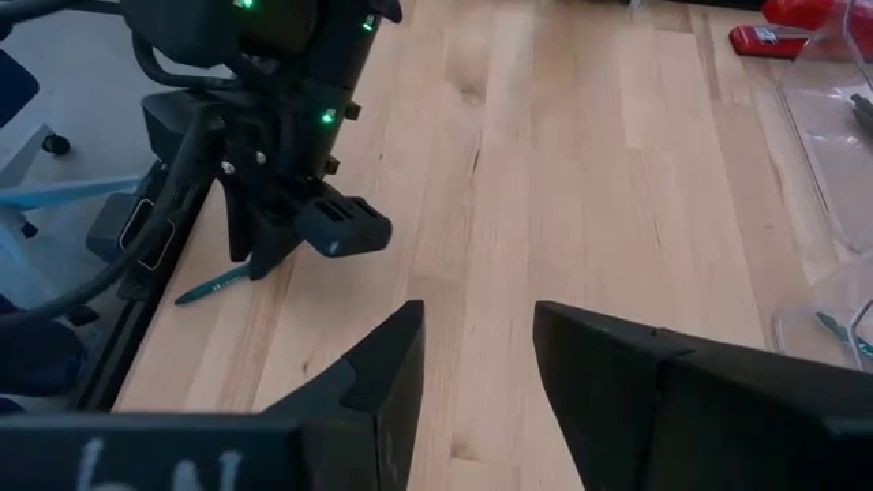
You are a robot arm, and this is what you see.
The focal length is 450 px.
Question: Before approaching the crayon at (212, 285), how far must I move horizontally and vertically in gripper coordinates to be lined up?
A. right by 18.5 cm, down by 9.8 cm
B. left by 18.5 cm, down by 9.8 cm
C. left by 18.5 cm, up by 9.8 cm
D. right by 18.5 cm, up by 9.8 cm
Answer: B. left by 18.5 cm, down by 9.8 cm

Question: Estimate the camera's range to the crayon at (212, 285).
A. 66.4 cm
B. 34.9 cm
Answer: B. 34.9 cm

